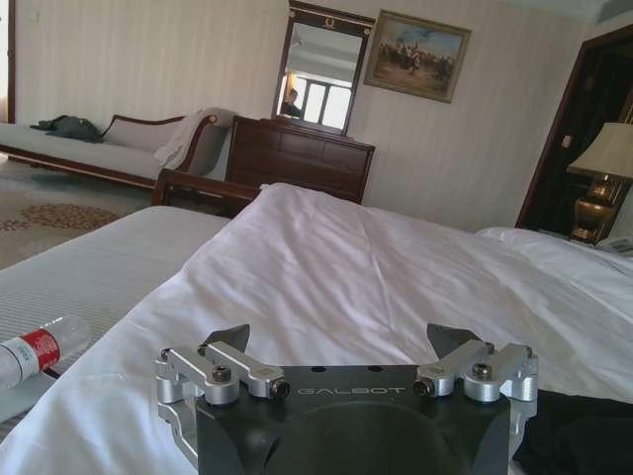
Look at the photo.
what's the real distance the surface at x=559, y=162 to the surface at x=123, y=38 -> 4.0 meters
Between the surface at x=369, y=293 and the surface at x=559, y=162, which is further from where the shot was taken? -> the surface at x=559, y=162
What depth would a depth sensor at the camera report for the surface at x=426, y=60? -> 3.4 meters
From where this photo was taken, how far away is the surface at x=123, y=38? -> 3.4 meters
